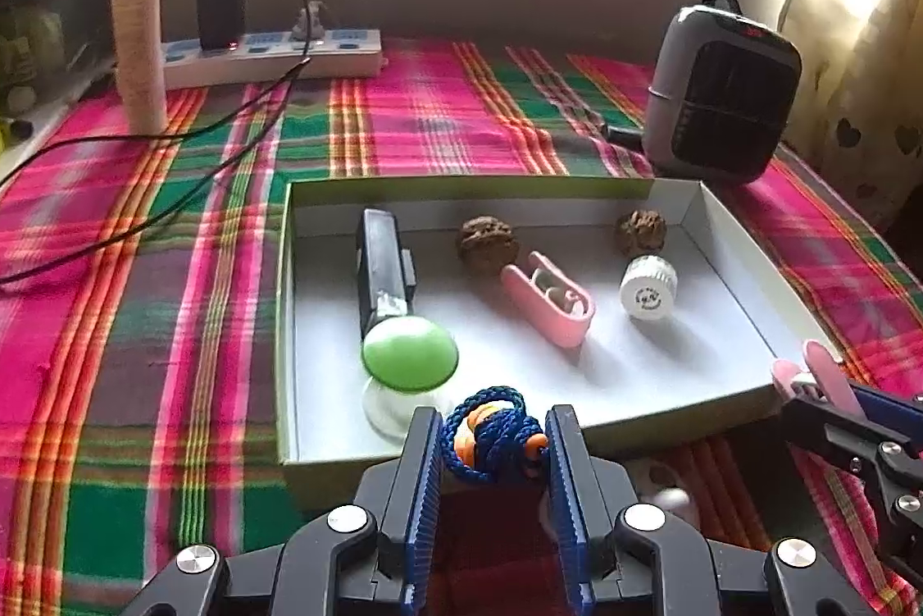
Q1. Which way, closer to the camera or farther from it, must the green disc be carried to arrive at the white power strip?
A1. farther

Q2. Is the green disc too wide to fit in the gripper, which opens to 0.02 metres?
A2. yes

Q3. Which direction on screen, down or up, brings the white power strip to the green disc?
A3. down

